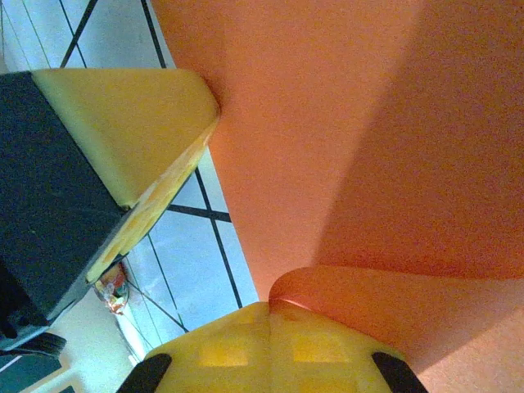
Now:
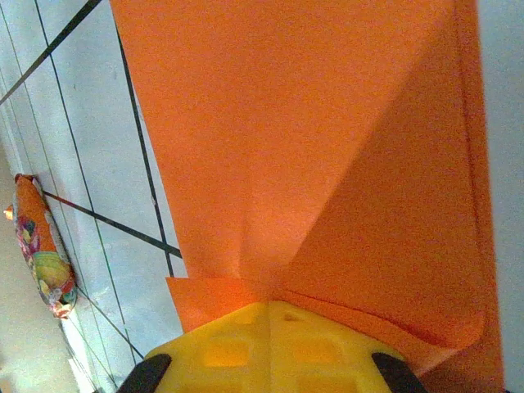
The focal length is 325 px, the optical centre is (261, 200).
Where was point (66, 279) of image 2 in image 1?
[117, 274]
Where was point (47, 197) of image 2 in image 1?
hidden
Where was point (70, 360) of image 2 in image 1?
[130, 357]
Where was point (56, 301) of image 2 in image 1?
[110, 295]
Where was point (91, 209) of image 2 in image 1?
hidden
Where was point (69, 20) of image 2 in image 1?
out of view
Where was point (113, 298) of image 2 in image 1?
[163, 284]
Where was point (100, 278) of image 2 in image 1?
[149, 271]
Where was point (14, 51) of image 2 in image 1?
[45, 56]
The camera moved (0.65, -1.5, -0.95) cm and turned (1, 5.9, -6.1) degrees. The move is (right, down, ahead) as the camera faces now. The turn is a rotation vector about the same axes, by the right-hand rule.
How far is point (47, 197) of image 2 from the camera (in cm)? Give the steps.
Match in image 1: hidden, so can't triangulate
Depth by eye: about 32.4 cm
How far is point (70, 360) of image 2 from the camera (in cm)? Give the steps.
Match in image 1: (130, 357)
Lens distortion: small
With the camera's turn undone = (130, 357) rotated by (-1, -5.9, 6.1) degrees = (70, 355)
Shift in y = 355 - 360 = -5 px, too small to triangulate
Depth by eye: about 63.9 cm
